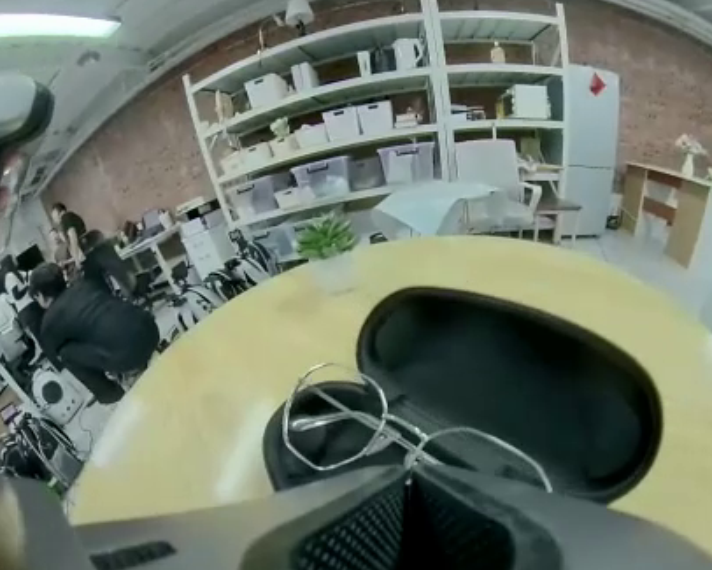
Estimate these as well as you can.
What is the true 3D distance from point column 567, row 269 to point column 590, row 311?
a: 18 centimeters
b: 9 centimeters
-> b
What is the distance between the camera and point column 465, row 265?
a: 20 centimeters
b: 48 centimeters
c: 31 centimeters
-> c
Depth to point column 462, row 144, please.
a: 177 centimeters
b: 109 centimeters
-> a
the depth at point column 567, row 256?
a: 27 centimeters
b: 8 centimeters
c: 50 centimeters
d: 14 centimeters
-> a
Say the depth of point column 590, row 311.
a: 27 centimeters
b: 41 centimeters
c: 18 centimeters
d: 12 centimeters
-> c
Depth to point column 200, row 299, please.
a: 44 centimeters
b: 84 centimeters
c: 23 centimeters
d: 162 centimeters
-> d
